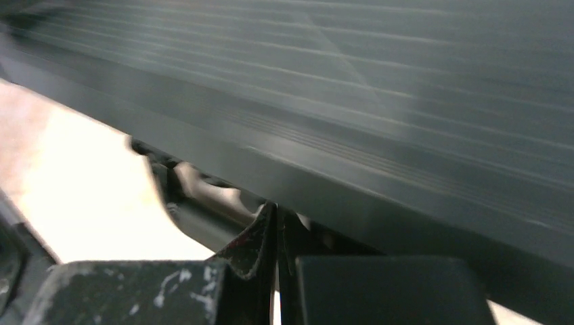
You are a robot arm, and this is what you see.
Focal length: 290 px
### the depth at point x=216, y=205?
17.5 cm

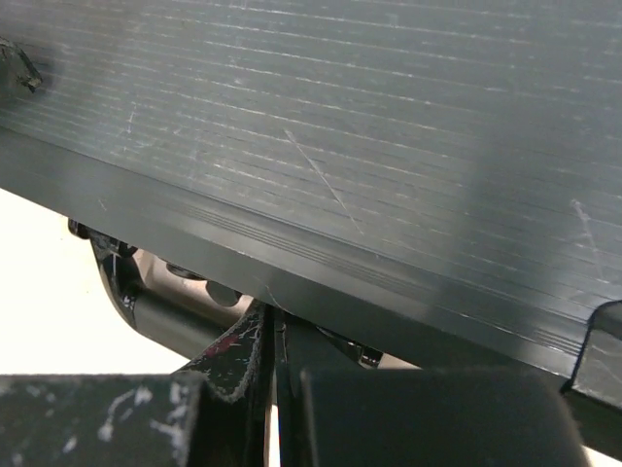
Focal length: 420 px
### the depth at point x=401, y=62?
9.3 cm

